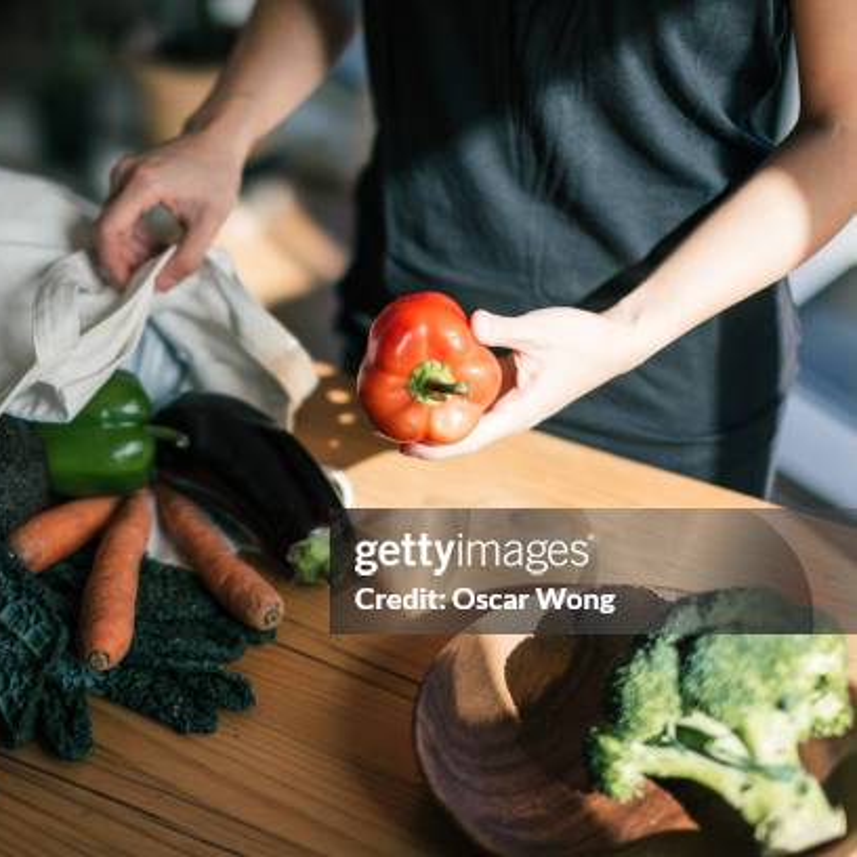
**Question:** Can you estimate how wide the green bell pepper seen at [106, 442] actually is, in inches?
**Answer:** Just about 3.2 inches.

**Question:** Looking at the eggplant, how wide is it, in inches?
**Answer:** I'd put it at 2.6 inches.

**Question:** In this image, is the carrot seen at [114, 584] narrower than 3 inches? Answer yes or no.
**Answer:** Yes

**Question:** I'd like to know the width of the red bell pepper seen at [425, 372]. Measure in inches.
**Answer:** 3.3 inches wide.

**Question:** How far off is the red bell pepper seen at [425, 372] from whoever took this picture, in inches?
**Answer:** Somewhere near 43.4 inches.

